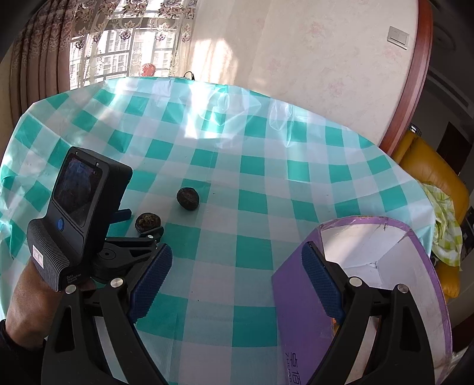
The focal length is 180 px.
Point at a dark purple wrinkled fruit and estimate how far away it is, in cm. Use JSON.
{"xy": [188, 197], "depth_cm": 29.0}
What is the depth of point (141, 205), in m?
0.282
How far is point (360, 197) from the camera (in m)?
0.343
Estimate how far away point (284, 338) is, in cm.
15.9
